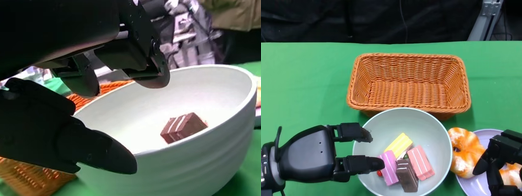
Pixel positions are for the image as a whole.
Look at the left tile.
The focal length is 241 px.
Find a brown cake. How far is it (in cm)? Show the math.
Pixel: (183, 126)
Opposite edges: (160, 134), (200, 119)
Apparent size = √((200 − 160)² + (134 − 119)²) = 43 px
True size ≈ 4.4 cm
Depth = focal length × true size / apparent size = 241 × 4.4 / 43 = 24.7 cm
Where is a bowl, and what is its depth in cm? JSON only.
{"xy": [194, 161], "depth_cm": 16.8}
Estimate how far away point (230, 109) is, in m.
0.26
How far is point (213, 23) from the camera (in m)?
0.83
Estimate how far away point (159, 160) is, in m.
0.16
